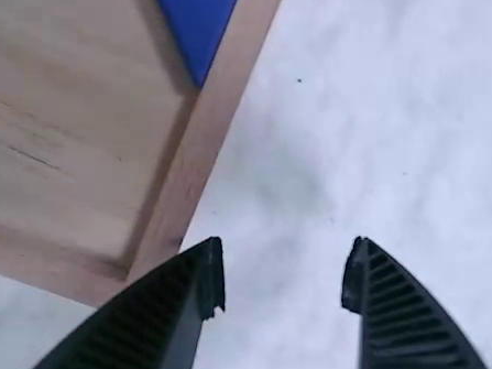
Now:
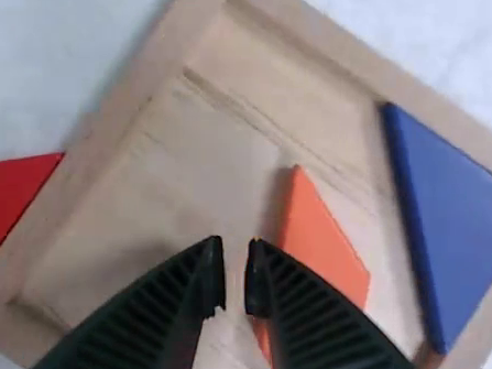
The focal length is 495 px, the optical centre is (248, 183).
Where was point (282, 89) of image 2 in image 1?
out of view
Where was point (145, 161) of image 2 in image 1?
out of view
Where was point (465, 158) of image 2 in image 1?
out of view
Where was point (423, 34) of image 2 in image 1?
out of view
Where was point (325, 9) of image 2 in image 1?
out of view
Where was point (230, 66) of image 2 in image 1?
out of view
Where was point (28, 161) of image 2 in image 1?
out of view
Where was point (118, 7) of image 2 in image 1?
out of view
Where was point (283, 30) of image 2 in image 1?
out of view
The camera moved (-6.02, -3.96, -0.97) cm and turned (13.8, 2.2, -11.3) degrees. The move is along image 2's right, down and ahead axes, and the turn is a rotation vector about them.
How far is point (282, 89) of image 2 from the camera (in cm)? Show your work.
In image 1: out of view, so can't triangulate
Estimated depth ~ 13.6 cm
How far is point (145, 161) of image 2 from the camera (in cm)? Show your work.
In image 1: out of view, so can't triangulate
Estimated depth ~ 13.1 cm
